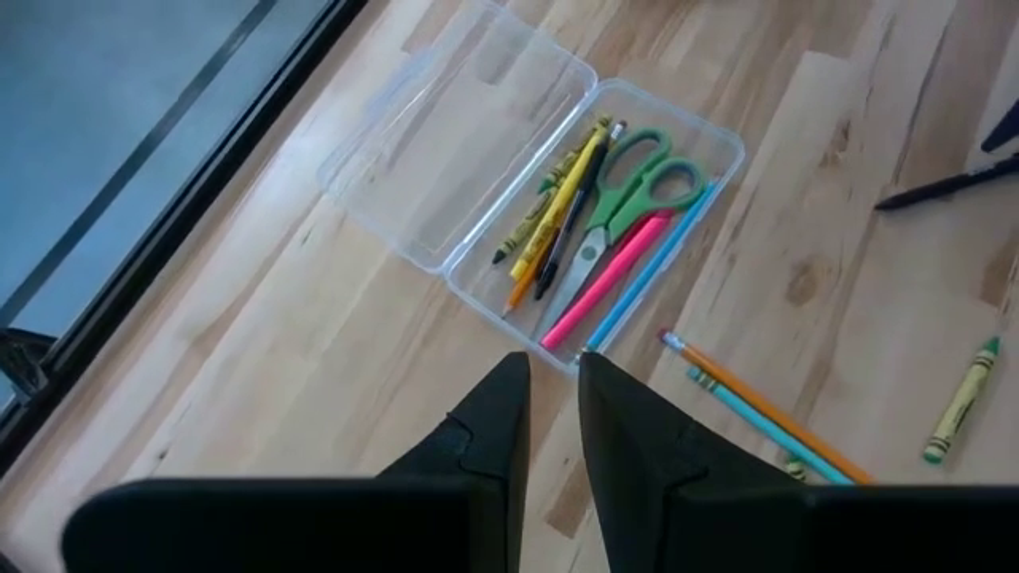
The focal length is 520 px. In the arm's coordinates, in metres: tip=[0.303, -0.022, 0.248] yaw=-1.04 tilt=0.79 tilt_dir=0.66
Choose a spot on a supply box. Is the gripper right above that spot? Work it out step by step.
Supply box: pixel (480, 177)
Going straight down, the gripper lands at: (578, 478)
Gap right in the picture ~ -0.069 m
Gap up in the picture ~ 0.236 m
Picture right, in the arm's axes = (cos(yaw), sin(yaw)) = (cos(-1.04), sin(-1.04)) = (0.506, -0.862)
Picture up, in the arm's axes = (-sin(yaw), cos(yaw)) = (0.862, 0.506)
Move = gap right * picture right + gap up * picture up = -0.069 * (0.506, -0.862) + 0.236 * (0.862, 0.506) = (0.169, 0.179) m
Target = tip + move = (0.303, -0.022) + (0.169, 0.179) = (0.472, 0.157) m
Distance to move = sqrt(0.169**2 + 0.179**2) = 0.246 m
Lined up (within 0.02 m)? 0.246 >= 0.02, so no
